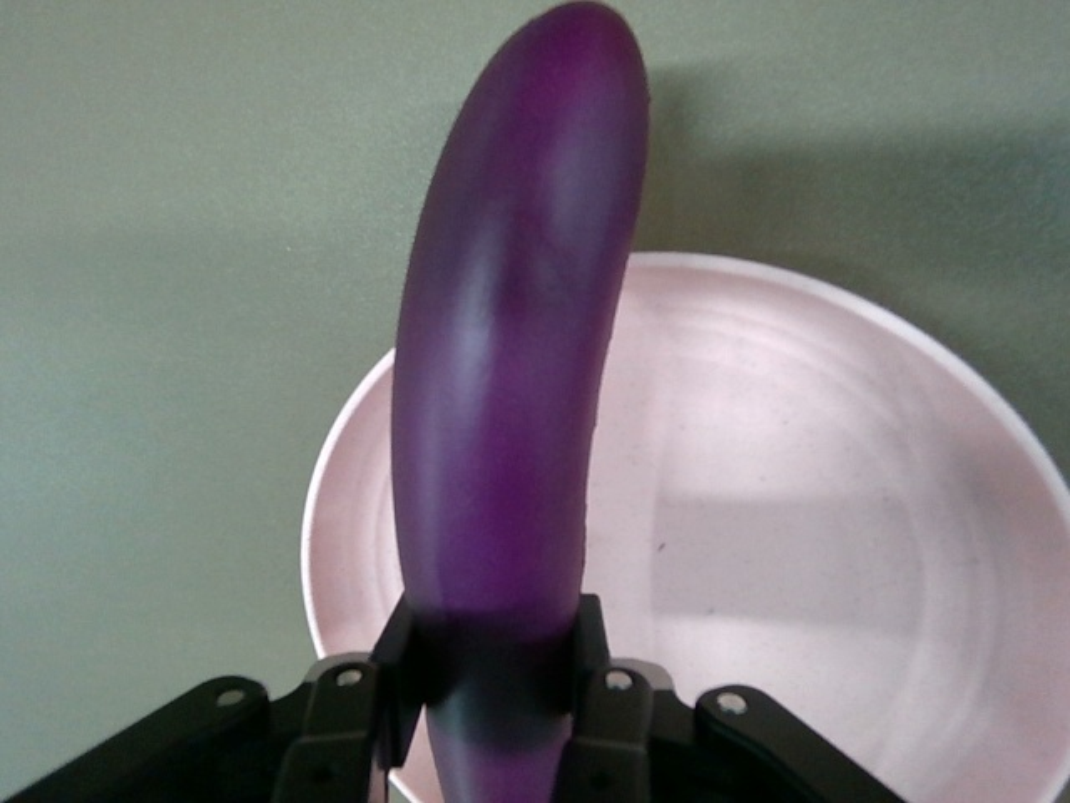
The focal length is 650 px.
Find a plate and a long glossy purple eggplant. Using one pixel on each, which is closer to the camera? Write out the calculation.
Plate: at (830, 522), depth ≈ 16.2 cm
Long glossy purple eggplant: at (522, 246), depth ≈ 9.7 cm
Compare the depths: 9.7 < 16.2
Closer to the camera: long glossy purple eggplant
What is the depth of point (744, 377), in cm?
15.8
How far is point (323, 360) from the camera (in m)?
0.193
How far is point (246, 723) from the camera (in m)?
0.105
